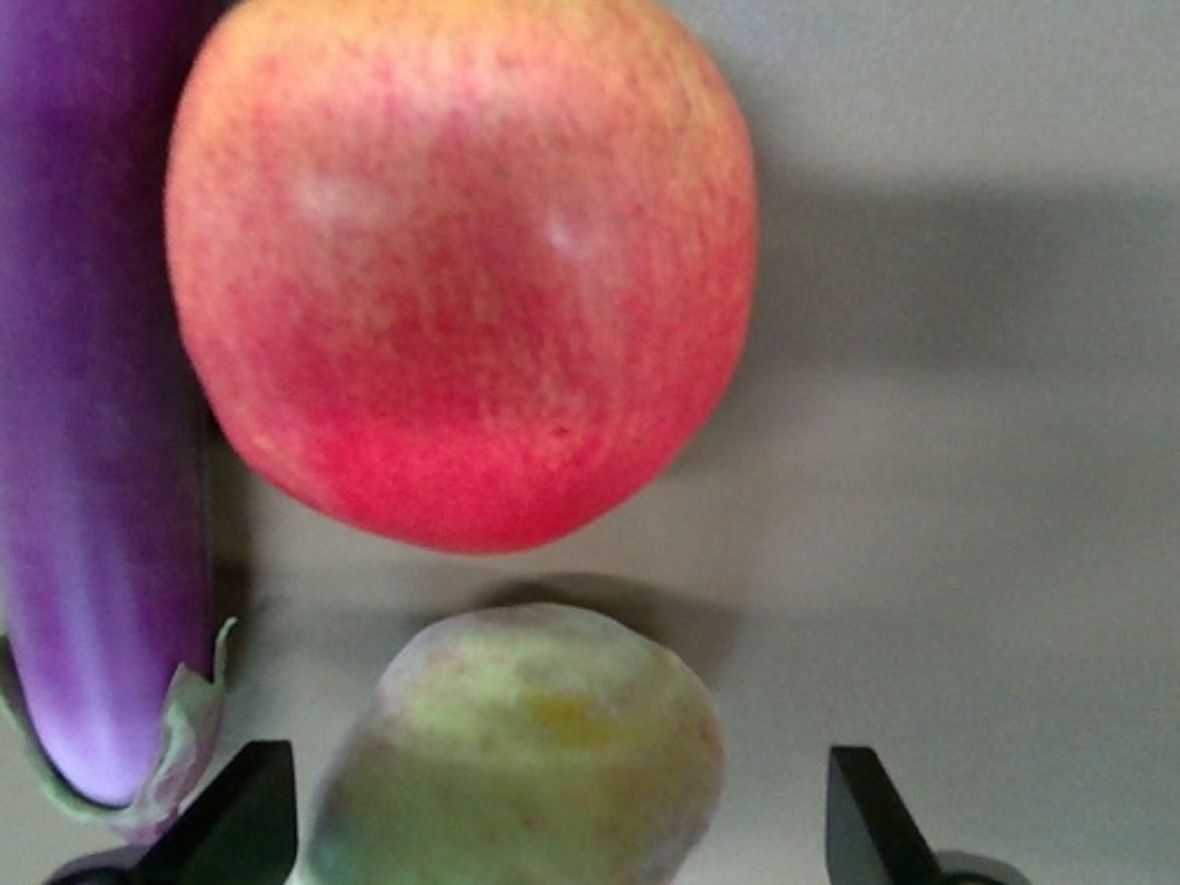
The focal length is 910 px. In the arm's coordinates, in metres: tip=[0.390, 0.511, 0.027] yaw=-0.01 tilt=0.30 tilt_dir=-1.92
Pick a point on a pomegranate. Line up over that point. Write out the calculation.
Pomegranate: at (466, 213)
Going straight down, the gripper lands at: (570, 766)
Gap right in the image: about 0.000 m
Gap up in the image: about 0.105 m
Image right, in the arm's axes = (cos(yaw), sin(yaw)) = (cos(-0.01), sin(-0.01)) = (1.000, -0.010)
Image up, in the arm's axes = (-sin(yaw), cos(yaw)) = (0.010, 1.000)
Move = gap right * image right + gap up * image up = 0.000 * (1.000, -0.010) + 0.105 * (0.010, 1.000) = (0.001, 0.105) m
Goal = tip + move = (0.390, 0.511) + (0.001, 0.105) = (0.391, 0.616) m
Distance to move = sqrt(0.001^2 + 0.105^2) = 0.105 m
Lined up before the move (within 0.02 m)? 0.105 >= 0.02, so no
